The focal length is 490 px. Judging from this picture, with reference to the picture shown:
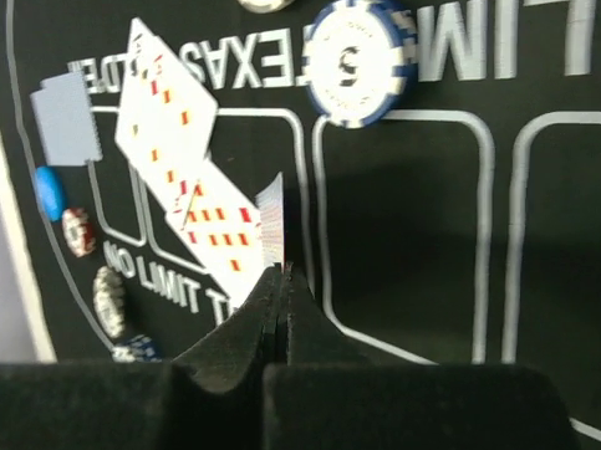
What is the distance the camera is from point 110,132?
1.065 ft

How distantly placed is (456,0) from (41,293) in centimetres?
58.7

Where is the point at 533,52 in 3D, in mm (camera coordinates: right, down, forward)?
(61, -45, 126)

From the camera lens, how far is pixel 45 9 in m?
0.349

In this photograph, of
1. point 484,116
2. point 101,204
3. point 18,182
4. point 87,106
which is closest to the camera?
point 484,116

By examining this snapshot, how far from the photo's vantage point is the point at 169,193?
28.6 cm

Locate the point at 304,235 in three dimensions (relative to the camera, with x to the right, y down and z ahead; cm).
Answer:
(0.2, 0.5, 21.2)

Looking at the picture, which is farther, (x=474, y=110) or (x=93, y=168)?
(x=93, y=168)

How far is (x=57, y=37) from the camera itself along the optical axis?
1.136ft

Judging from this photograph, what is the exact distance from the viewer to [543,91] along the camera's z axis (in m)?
0.127

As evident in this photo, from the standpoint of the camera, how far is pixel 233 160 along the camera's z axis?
0.770 ft

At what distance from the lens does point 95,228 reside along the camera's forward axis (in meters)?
0.391

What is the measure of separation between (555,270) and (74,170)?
14.36 inches

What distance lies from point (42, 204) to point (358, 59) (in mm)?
403

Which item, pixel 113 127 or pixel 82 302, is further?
pixel 82 302

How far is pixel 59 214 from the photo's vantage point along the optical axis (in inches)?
17.16

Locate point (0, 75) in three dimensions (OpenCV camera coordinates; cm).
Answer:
(-29.1, -14.6, 46.9)

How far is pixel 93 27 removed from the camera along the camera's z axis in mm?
302

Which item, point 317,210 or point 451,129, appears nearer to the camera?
point 451,129

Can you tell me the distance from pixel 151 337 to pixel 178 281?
0.085 m

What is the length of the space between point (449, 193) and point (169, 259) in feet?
0.674

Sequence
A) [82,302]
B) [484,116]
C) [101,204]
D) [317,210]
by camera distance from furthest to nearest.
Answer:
[82,302] → [101,204] → [317,210] → [484,116]

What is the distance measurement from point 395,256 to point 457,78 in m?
0.066
